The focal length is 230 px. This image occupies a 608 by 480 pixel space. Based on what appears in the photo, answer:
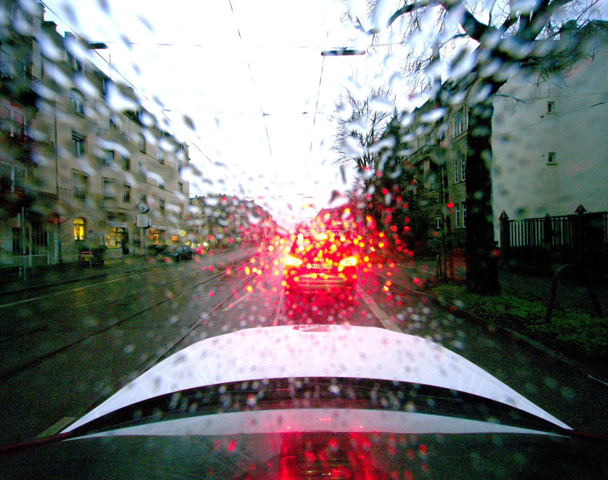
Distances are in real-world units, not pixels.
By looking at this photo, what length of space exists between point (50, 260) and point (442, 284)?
969 inches

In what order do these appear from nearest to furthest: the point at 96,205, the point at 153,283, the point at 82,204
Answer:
1. the point at 153,283
2. the point at 82,204
3. the point at 96,205

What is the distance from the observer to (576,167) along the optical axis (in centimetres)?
1639

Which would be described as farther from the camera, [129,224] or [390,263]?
[129,224]

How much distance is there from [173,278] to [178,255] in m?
12.7

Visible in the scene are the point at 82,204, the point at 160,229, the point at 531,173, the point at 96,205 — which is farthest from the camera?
the point at 160,229

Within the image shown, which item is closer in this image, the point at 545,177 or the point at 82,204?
the point at 545,177

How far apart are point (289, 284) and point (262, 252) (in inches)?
1681

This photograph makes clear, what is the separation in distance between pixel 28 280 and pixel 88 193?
1243cm

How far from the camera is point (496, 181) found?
1714 cm

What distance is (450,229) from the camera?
21.5 ft

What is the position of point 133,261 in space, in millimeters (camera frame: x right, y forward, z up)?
(-14595, 18989, -1924)

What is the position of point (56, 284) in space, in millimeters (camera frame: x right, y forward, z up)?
(-10963, 9891, -1980)

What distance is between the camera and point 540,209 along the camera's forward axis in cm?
1731

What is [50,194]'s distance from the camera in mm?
16297

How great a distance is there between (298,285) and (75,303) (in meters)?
6.15

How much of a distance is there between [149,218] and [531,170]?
31.3 meters

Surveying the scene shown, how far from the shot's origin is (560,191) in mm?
17416

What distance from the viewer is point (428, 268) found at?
10.9 metres

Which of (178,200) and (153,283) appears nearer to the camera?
(153,283)

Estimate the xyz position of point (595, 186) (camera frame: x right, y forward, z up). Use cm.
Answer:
(1946, 1542, 350)

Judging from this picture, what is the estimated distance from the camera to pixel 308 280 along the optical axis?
17.0 feet

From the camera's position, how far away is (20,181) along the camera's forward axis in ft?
50.2
